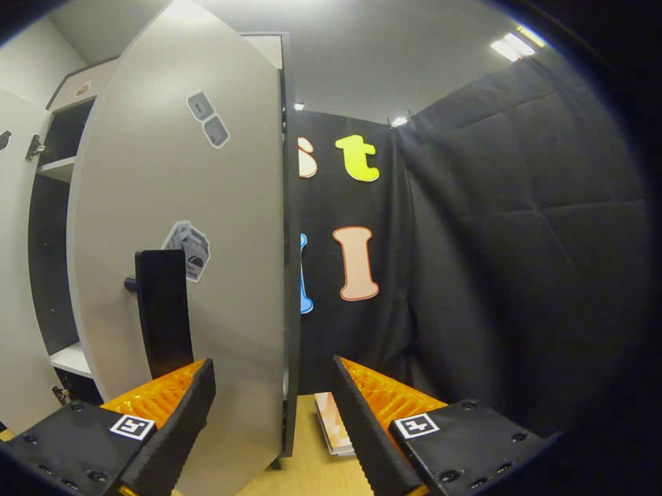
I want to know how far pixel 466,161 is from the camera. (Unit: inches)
30.3
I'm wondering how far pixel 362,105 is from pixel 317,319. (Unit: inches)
51.3
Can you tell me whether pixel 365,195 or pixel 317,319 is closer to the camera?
pixel 317,319
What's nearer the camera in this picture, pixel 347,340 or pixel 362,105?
pixel 347,340
